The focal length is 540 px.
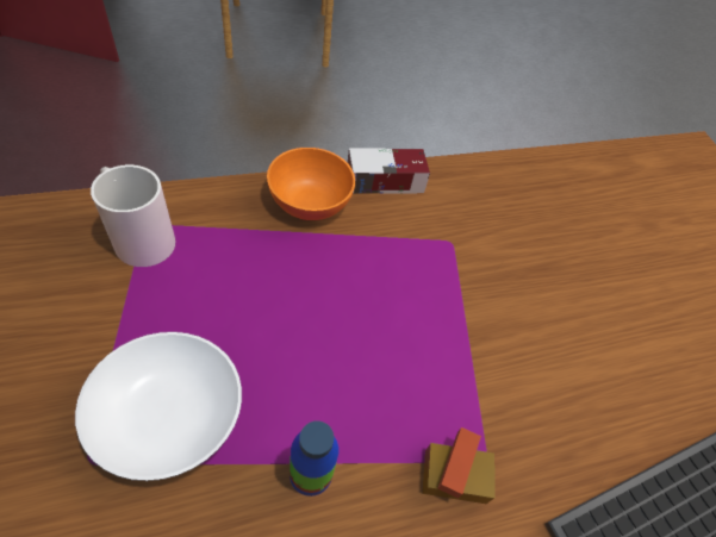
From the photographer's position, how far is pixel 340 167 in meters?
0.782

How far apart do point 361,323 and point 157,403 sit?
25.1 cm

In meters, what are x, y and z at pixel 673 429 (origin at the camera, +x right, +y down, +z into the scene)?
(0.389, 0.198, 0.637)

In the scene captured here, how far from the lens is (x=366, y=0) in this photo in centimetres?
258.2

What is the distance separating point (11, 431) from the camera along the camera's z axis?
0.555 metres

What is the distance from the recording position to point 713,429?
2.109 feet

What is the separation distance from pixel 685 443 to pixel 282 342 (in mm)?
504

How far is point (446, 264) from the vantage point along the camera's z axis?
74.7 cm

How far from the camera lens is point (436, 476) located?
1.788 ft

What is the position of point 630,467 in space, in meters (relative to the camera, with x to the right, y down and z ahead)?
(0.317, 0.231, 0.602)

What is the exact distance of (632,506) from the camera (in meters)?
0.559

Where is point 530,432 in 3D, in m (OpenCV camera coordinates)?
(0.203, 0.193, 0.614)

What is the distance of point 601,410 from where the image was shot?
642 mm

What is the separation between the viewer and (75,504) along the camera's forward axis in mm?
521
